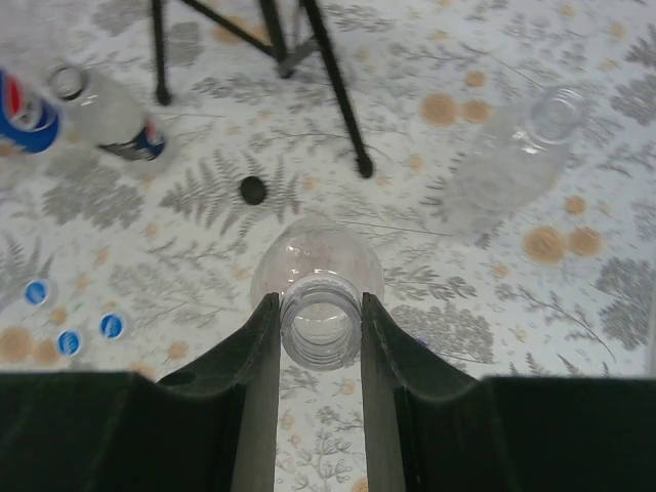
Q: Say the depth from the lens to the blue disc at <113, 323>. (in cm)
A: Close to 42.4 centimeters.
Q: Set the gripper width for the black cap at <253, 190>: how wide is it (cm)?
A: About 2.9 centimeters across.
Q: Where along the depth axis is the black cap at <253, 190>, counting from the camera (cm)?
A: The depth is 42.8 centimeters.
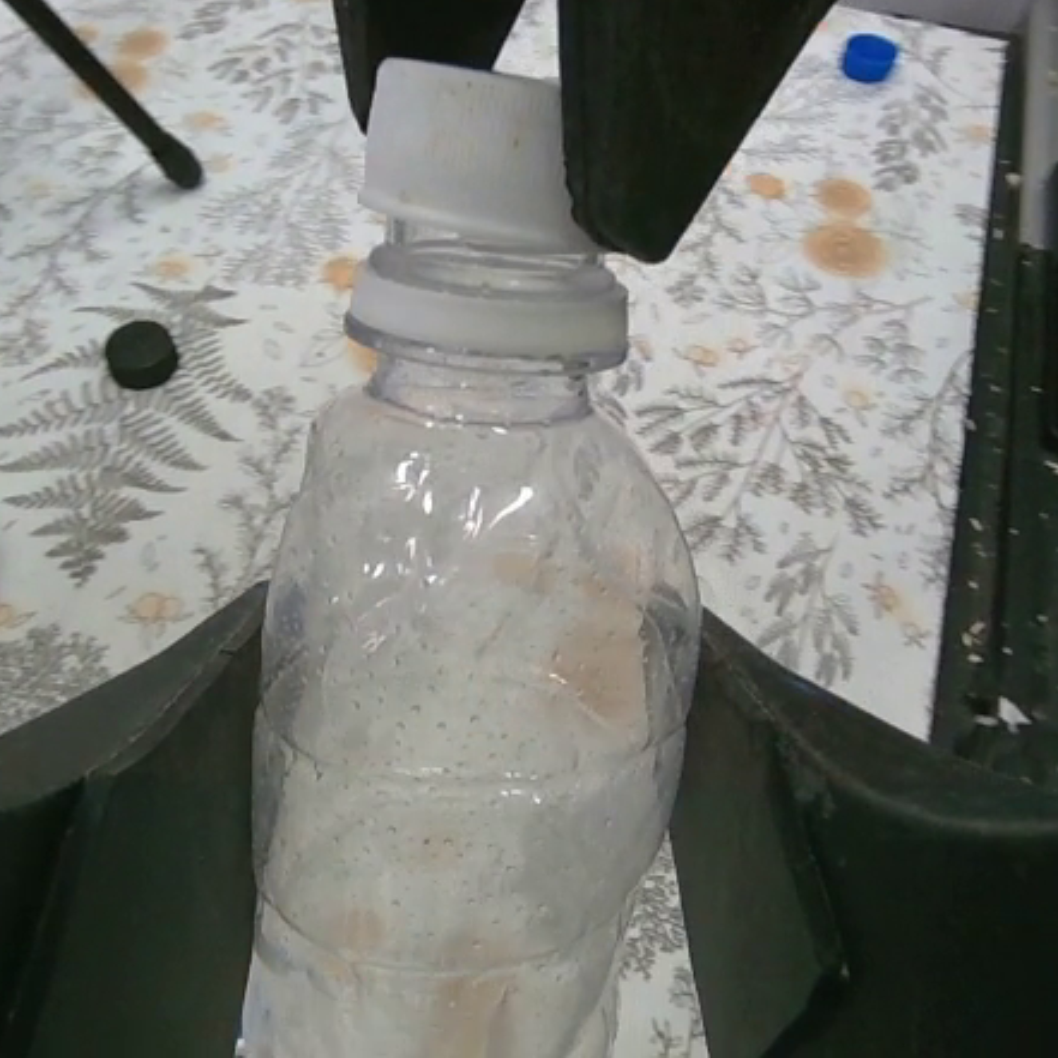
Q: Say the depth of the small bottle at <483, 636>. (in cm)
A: Close to 9.9 centimeters.
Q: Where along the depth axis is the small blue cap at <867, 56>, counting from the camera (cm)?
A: The depth is 53.2 centimeters.
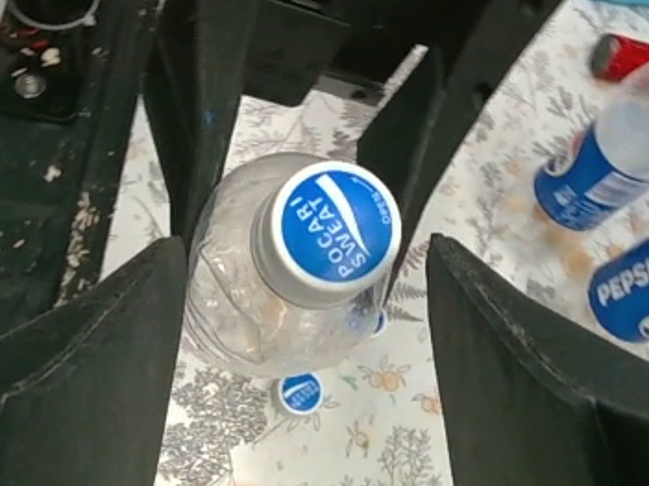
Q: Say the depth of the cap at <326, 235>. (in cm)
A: Close to 15.3 centimeters.
